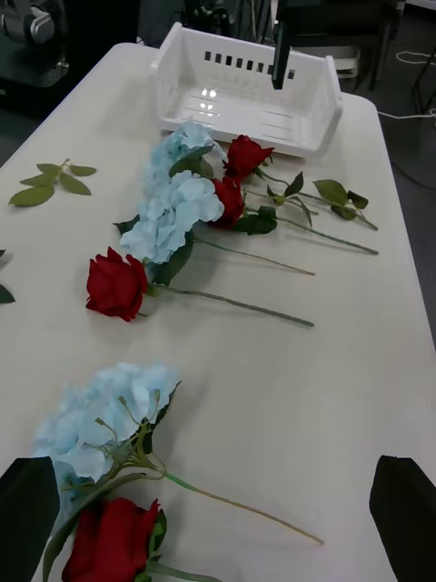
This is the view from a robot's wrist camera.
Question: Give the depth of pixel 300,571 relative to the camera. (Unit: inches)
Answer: 13.0

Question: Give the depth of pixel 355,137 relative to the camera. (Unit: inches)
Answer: 33.0

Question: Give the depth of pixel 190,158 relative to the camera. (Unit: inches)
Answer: 21.3

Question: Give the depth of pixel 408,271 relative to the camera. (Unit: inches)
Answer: 23.3

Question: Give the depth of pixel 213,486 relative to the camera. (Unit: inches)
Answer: 14.3

